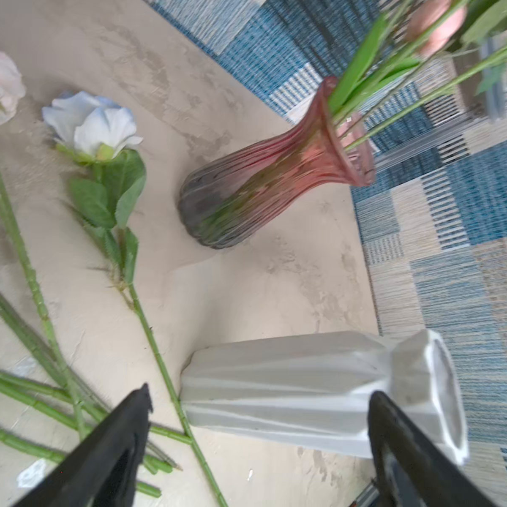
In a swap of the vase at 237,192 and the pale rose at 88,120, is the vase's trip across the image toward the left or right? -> Left
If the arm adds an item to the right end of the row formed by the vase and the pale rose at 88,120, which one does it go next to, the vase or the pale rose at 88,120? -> The vase
